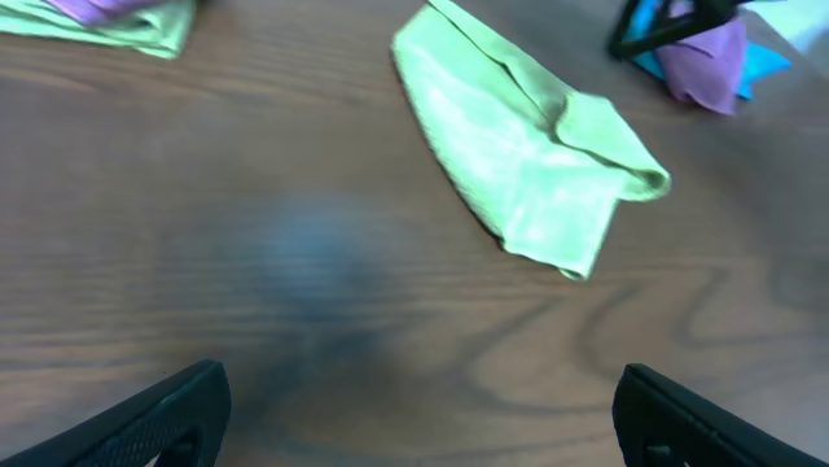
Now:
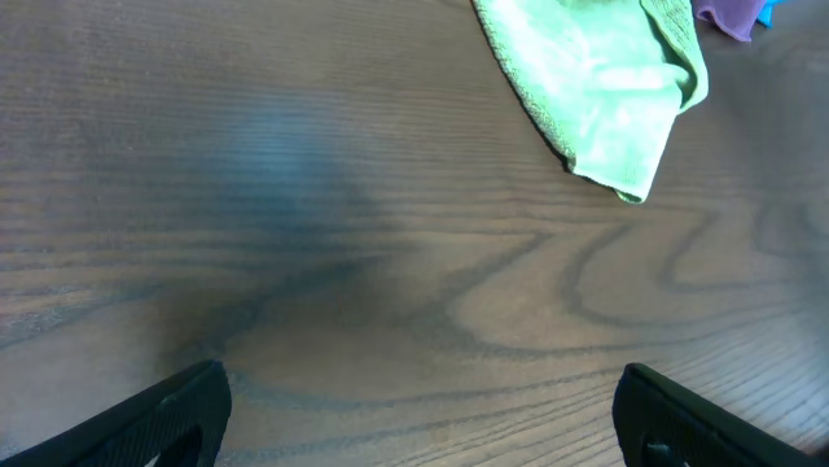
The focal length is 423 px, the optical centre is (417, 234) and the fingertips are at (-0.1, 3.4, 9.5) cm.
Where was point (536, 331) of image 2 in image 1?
[557, 389]
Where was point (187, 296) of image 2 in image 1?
[237, 362]
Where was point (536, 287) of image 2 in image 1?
[551, 347]
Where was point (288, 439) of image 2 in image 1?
out of view
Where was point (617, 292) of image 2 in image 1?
[633, 350]
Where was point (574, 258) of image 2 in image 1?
[585, 319]
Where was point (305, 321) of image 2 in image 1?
[337, 382]
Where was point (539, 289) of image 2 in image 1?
[554, 349]
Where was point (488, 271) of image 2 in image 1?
[502, 334]
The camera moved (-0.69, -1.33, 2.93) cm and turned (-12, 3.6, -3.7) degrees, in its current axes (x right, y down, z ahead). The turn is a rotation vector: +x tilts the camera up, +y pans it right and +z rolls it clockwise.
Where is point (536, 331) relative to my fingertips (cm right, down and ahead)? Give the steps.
Same point in image 1: (557, 389)
Lens distortion: small
With the camera's turn undone = (557, 389) rotated by (12, -3.6, 3.7) degrees = (515, 300)
Parallax in y = 300 - 331 = -31 px
Pixels from centre = 300 - 234 = 66 px
Depth = (focal length * move down - pixels from centre * move ahead) / parallax = (423 * (-1.33) - 66 * 2.93) / (-31) = (-562.59 - 193.38) / (-31) = -755.97 / (-31) = 24.4 cm
Right of the camera = (x - centre x) * depth / focal length = (536 - 417) * 24.4 / 423 = 6.9 cm
Down from the camera = (y - centre y) * depth / focal length = (331 - 234) * 24.4 / 423 = 5.6 cm
Offset = (right, down, depth) - fingertips = (6.9, 5.6, 24.4) - (-0.1, 3.4, 9.5) = (7.0, 2.2, 14.9) cm
Would the fingertips close on that exact spot? no
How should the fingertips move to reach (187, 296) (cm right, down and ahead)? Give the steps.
Same point in image 1: (237, 362)
Lens distortion: small
With the camera's turn undone = (237, 362) rotated by (12, -3.6, 3.7) degrees = (207, 260)
Parallax in y = 260 - 296 = -36 px
Pixels from centre = 260 - 234 = 26 px
Depth = (focal length * move down - pixels from centre * move ahead) / parallax = (423 * (-1.33) - 26 * 2.93) / (-36) = (-562.59 - 76.18) / (-36) = -638.77 / (-36) = 17.7 cm
Right of the camera = (x - centre x) * depth / focal length = (187 - 417) * 17.7 / 423 = -9.6 cm
Down from the camera = (y - centre y) * depth / focal length = (296 - 234) * 17.7 / 423 = 2.6 cm
Offset = (right, down, depth) - fingertips = (-9.6, 2.6, 17.7) - (-0.1, 3.4, 9.5) = (-9.5, -0.8, 8.2) cm
Would the fingertips close on that exact spot? no
